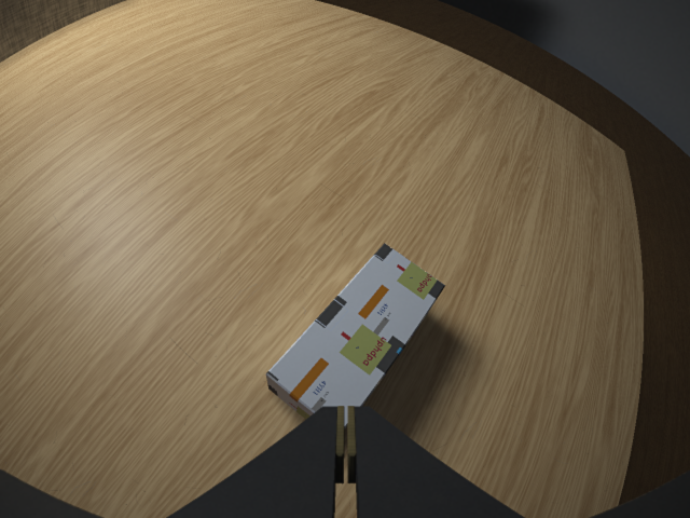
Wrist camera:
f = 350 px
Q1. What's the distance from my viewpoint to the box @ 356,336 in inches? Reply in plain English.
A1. Depth: 6.4 in.

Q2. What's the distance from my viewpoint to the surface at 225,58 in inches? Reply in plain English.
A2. Depth: 14.2 in.

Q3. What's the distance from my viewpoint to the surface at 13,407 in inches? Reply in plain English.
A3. Depth: 5.1 in.

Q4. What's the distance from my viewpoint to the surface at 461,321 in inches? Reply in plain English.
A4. Depth: 8.4 in.

